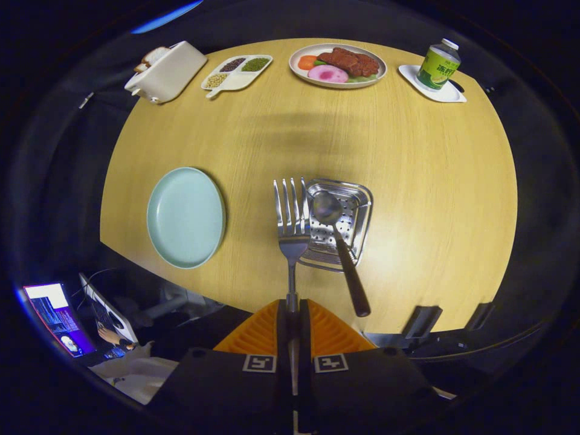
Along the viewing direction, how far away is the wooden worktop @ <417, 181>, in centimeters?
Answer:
26.6 centimeters
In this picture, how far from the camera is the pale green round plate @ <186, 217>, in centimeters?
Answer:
35.0 centimeters
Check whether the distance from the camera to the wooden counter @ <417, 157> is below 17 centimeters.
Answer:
no
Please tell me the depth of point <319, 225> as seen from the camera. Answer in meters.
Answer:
0.286 meters
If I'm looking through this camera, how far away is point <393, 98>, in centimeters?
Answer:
27.4 centimeters
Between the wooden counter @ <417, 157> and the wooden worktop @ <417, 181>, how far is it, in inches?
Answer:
1.9 inches
